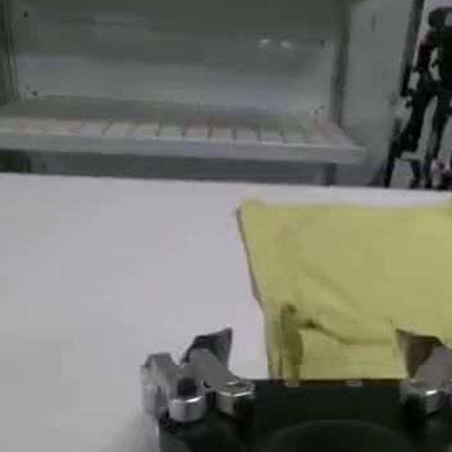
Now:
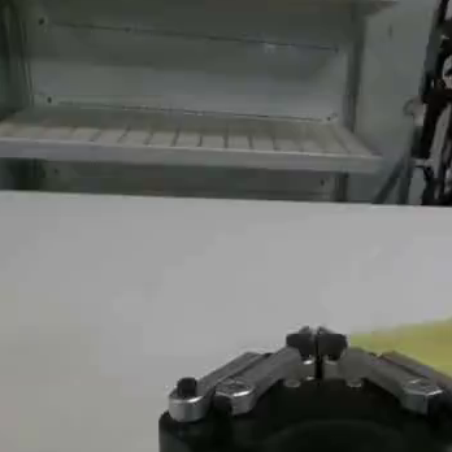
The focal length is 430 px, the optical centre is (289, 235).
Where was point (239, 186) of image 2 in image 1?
[227, 180]
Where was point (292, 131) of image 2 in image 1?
[279, 124]
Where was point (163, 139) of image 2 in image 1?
[146, 130]
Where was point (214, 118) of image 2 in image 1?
[201, 112]
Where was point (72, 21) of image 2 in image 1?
[57, 14]
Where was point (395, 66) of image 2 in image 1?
[378, 57]
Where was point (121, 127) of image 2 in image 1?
[105, 120]
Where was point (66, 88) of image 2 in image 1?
[53, 82]
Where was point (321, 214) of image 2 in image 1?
[288, 197]
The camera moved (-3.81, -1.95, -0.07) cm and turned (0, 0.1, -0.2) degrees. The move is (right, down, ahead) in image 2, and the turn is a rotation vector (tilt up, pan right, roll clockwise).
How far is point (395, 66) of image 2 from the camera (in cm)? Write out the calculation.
Same point in image 1: (378, 57)
Lens distortion: small
Without the rotation = (378, 57) rotated by (0, -0.1, 0.2) degrees = (378, 57)
Disparity in x = 378 - 395 = -17 px
Pixels from centre = 378 - 289 = 89 px
Depth = (focal length * move right - pixels from centre * move ahead) / disparity = (430 * (-3.81) - 89 * (-0.07)) / (-17) = (-1638.3 - (-6.23)) / (-17) = -1632.07 / (-17) = 96.0 cm
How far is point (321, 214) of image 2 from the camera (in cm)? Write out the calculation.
Same point in image 1: (288, 197)
Lens distortion: small
Without the rotation = (288, 197) rotated by (0, -0.1, 0.2) degrees = (287, 197)
Disparity in x = 287 - 321 = -34 px
Pixels from centre = 287 - 289 = -2 px
Depth = (focal length * move right - pixels from centre * move ahead) / disparity = (430 * (-3.81) - (-2) * (-0.07)) / (-34) = (-1638.3 - 0.14) / (-34) = -1638.44 / (-34) = 48.2 cm
